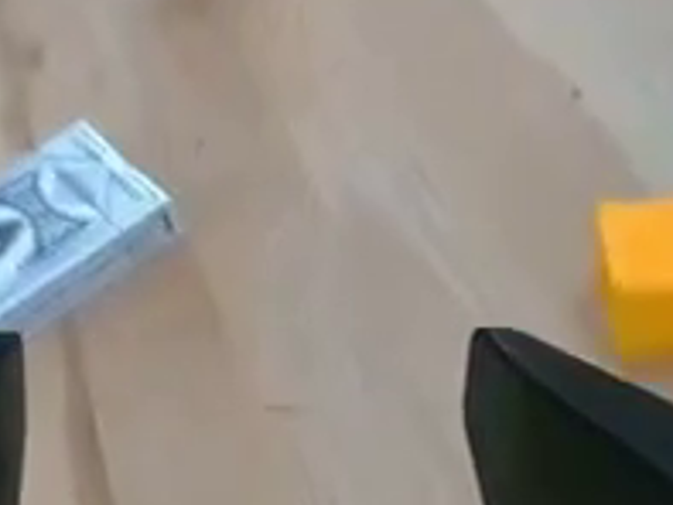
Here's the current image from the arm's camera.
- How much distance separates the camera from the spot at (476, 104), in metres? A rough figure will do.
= 0.40
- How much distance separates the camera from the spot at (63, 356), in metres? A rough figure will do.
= 0.36
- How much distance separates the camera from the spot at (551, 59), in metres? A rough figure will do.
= 0.41
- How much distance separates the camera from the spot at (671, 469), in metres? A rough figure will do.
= 0.08
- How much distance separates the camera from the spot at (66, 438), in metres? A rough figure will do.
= 0.34
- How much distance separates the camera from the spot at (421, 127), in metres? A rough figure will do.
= 0.40
